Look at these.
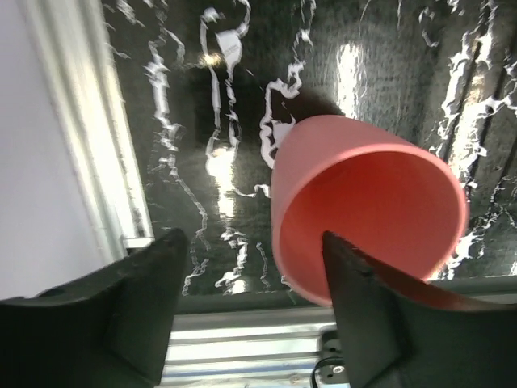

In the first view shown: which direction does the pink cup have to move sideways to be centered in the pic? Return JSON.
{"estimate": "left"}
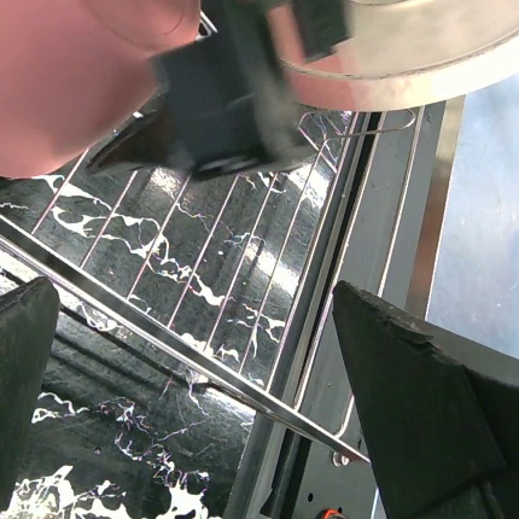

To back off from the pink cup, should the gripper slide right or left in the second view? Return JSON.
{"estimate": "right"}
